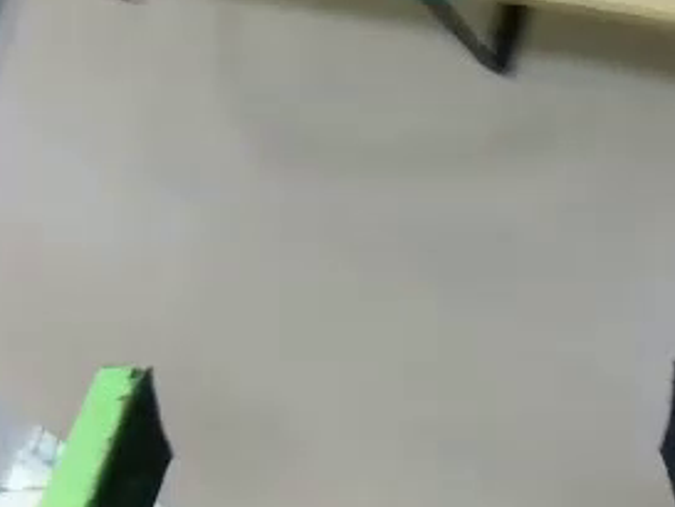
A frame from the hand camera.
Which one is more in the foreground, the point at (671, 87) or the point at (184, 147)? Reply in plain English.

Of the point at (184, 147) and the point at (671, 87), the one nearer the lens is the point at (671, 87).

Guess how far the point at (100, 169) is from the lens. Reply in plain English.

The point at (100, 169) sits 83.4 cm from the camera.

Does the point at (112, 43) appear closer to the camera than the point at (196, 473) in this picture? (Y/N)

N

